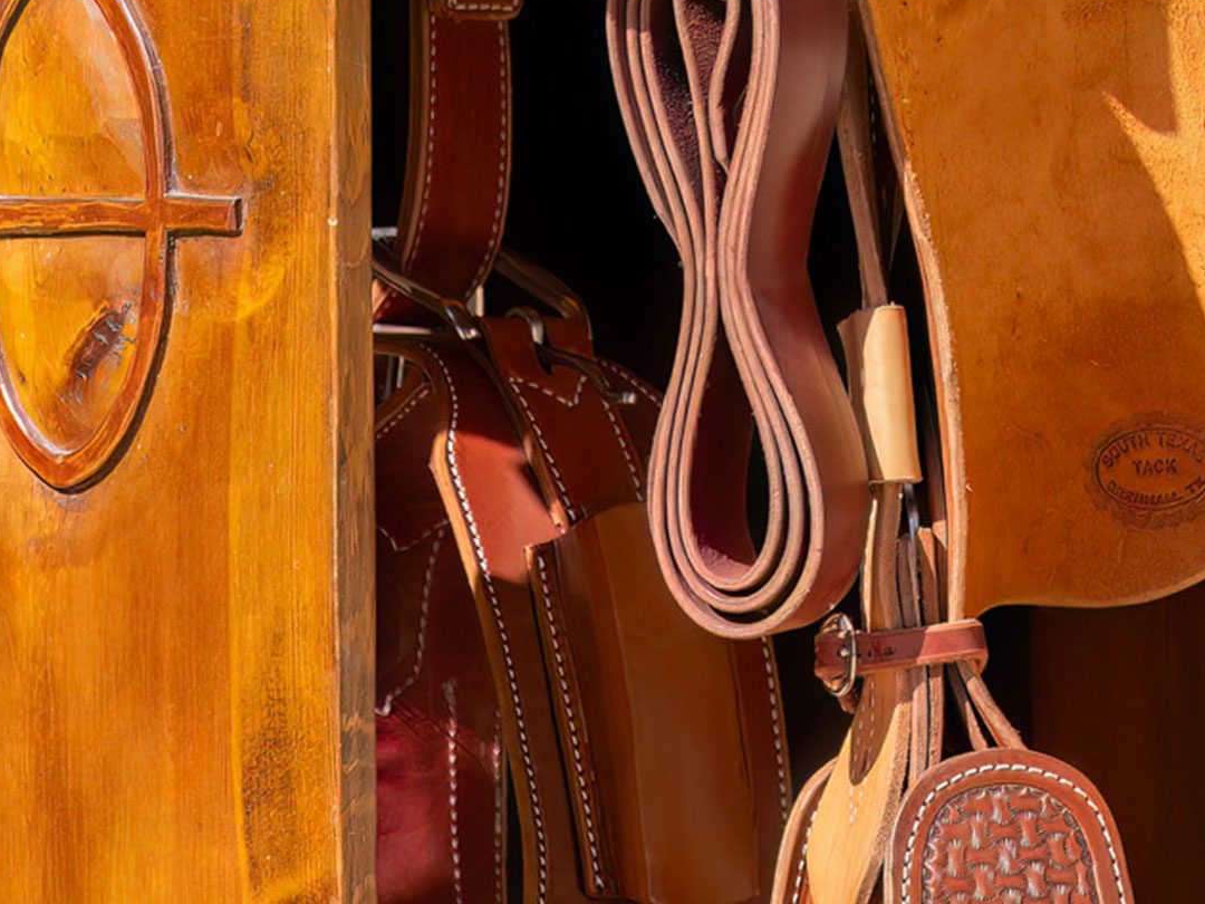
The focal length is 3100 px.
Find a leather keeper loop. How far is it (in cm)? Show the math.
Location: (883, 391)
Edges: (871, 308), (897, 483)
Size in pixels = √((897 - 871)² + (483 - 308)²) = 177 px
True size ≈ 6.9 cm
Distance = focal length × true size / size in pixels = 3100 × 6.9 / 177 = 120.8 cm
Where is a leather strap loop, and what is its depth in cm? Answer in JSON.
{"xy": [746, 258], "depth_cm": 118.6}
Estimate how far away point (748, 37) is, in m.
1.188
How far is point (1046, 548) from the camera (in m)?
1.227
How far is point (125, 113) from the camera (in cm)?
127.7
